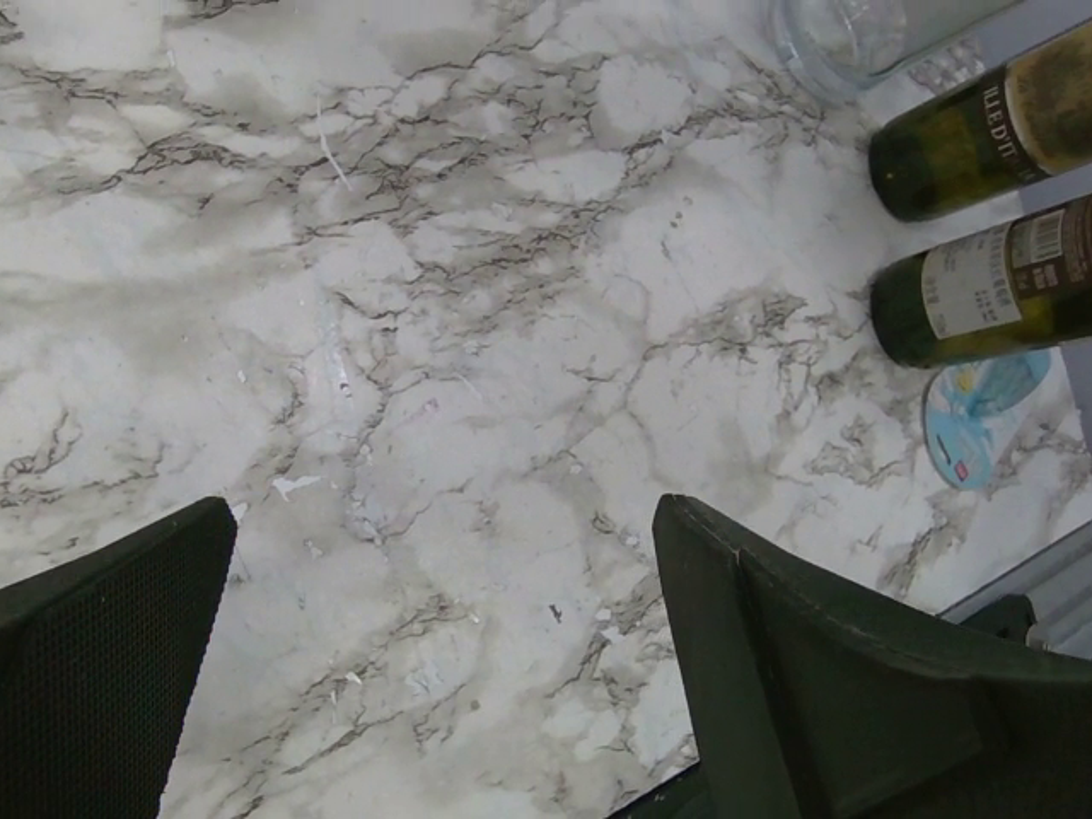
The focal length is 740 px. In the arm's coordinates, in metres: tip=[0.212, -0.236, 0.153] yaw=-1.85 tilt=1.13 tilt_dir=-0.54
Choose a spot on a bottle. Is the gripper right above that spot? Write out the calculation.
Bottle: at (1091, 94)
Spot straight below the gripper: (271, 536)
Gap right in the image ≈ 0.379 m
Gap up in the image ≈ 0.225 m
Image right, in the arm's axes = (cos(yaw), sin(yaw)) = (cos(-1.85), sin(-1.85)) = (-0.276, -0.961)
Image up, in the arm's axes = (-sin(yaw), cos(yaw)) = (0.961, -0.276)
Move = gap right × image right + gap up × image up = 0.379 × (-0.276, -0.961) + 0.225 × (0.961, -0.276) = (0.112, -0.426) m
Target = tip + move = (0.212, -0.236) + (0.112, -0.426) = (0.324, -0.662) m
Length of the move = √(0.112² + (-0.426)²) = 0.440 m
Lined up (within 0.02 m)? 0.440 ≥ 0.02, so no
